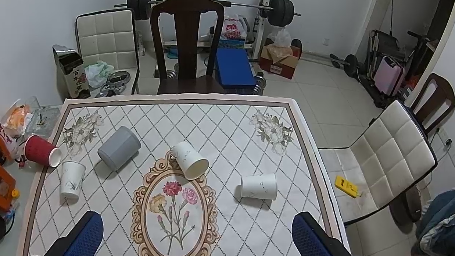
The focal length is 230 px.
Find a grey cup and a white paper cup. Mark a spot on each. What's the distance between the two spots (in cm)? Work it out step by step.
Grey cup: pixel (122, 145), depth: about 58.2 cm
White paper cup: pixel (255, 186), depth: about 54.1 cm
Difference across the image: about 35.8 cm
Depth difference = 58.2 - 54.1 = 4.1 cm
Straight-line distance = sqrt(difference across the image^2 + depth difference^2) = sqrt(35.8^2 + 4.1^2) = 36.0 cm
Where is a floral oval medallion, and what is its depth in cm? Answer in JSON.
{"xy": [175, 234], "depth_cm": 51.4}
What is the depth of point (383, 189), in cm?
82.1
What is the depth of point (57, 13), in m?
0.939
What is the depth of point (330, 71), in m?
2.411
